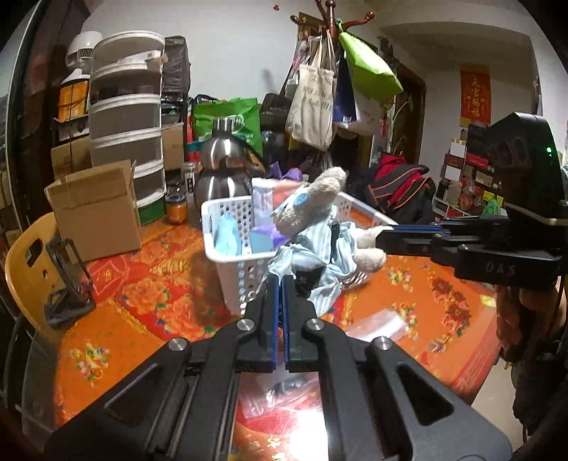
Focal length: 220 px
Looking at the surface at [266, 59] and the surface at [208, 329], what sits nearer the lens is the surface at [208, 329].
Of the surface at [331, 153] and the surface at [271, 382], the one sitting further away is the surface at [331, 153].
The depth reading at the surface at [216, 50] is 109.4 cm.
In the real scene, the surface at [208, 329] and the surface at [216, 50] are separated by 159.5 cm, point to point.
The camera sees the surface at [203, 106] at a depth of 102.5 cm.
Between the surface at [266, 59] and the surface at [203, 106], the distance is 71.0 cm.
